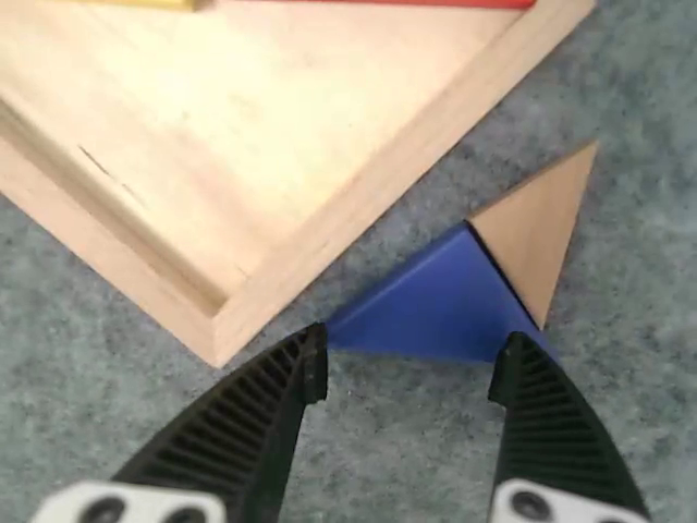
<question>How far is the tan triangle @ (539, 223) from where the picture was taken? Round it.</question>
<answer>~0.12 metres</answer>
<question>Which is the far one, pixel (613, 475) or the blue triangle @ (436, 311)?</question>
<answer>The blue triangle @ (436, 311)</answer>
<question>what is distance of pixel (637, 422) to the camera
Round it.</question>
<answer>~0.14 metres</answer>
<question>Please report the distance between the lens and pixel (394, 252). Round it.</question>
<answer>~0.13 metres</answer>
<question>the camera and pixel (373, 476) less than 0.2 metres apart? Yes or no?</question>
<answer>Yes</answer>
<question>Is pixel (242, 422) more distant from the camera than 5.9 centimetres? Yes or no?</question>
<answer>Yes</answer>
